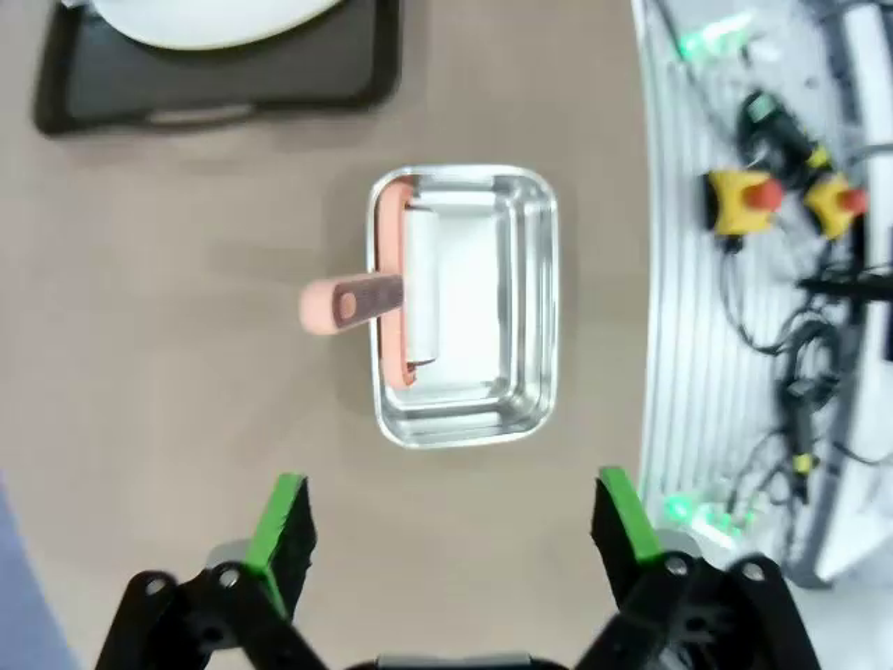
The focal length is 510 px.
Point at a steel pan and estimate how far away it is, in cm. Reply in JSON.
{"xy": [463, 309], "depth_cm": 38.5}
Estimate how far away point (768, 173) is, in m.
0.59
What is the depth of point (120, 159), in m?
0.31
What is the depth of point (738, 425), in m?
0.66
